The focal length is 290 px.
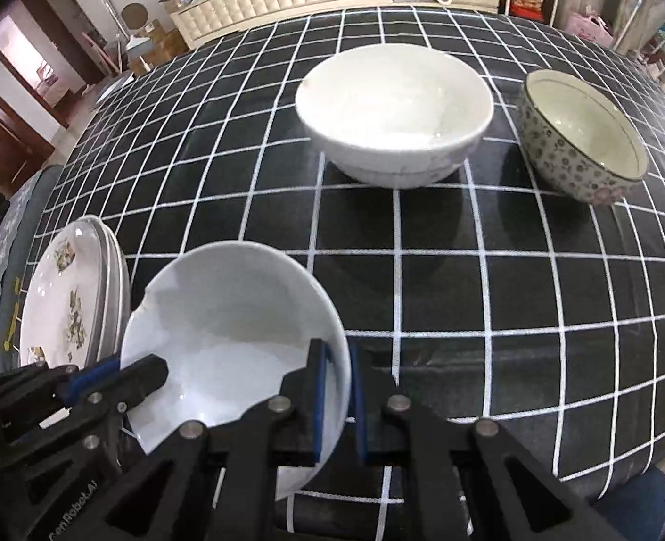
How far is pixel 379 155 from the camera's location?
0.118 meters

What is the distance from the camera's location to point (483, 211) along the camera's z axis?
0.154 m

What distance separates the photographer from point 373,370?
0.095 m

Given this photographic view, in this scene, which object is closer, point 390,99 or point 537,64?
point 390,99

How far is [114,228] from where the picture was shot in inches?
8.48

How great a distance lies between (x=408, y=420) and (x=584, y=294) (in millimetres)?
144

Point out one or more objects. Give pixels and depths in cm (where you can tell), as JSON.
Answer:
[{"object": "plain white deep bowl", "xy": [241, 310], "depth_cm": 13.3}, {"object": "grey cushioned seat", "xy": [20, 207]}, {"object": "patterned bowl", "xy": [580, 140]}, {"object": "large white bowl", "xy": [393, 103], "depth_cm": 16.7}]

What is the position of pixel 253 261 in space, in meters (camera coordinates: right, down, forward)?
(-0.034, -0.004, 0.121)

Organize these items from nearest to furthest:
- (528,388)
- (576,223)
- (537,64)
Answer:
(528,388) < (576,223) < (537,64)

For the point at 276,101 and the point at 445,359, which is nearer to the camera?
the point at 445,359

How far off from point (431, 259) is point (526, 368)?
81 millimetres

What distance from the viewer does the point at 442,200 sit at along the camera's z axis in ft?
0.529

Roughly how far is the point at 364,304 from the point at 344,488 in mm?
100

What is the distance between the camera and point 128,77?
982 millimetres

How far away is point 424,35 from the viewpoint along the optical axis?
0.233 metres

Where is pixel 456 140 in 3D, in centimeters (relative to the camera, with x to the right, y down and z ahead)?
(5.4, -5.7, 10.9)

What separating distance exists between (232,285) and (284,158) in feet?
0.361

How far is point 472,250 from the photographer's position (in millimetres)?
148
